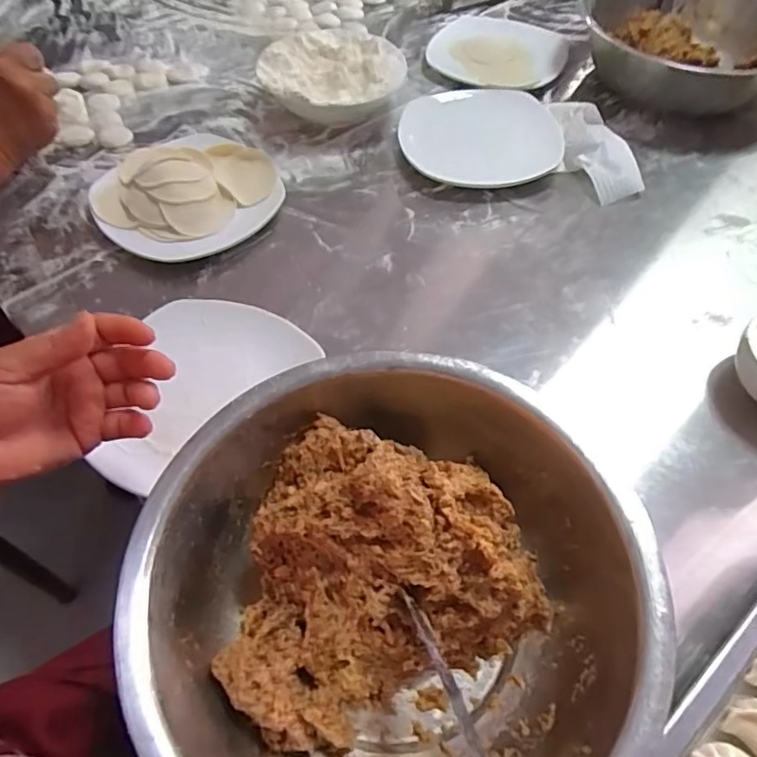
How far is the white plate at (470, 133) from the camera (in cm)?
64.1
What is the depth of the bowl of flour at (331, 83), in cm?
66.1
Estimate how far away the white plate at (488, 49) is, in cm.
75.1
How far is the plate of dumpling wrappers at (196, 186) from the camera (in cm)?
56.7
